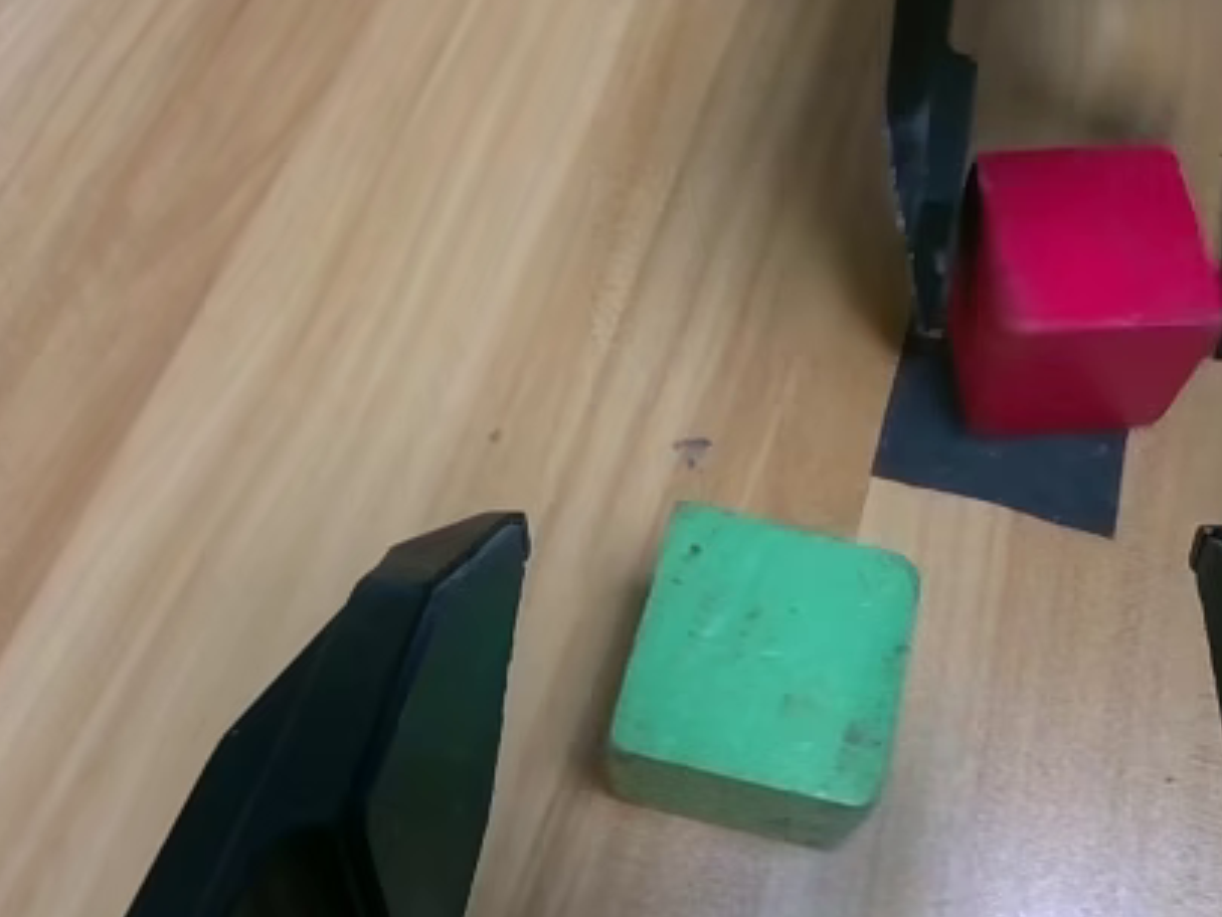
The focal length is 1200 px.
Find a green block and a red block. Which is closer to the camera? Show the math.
Green block: at (740, 734), depth ~ 16.8 cm
Red block: at (1090, 291), depth ~ 20.6 cm
Compare the depths: 16.8 < 20.6
Closer to the camera: green block
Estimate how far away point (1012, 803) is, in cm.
19.7
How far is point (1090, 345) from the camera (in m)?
0.208
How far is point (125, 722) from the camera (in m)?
0.189
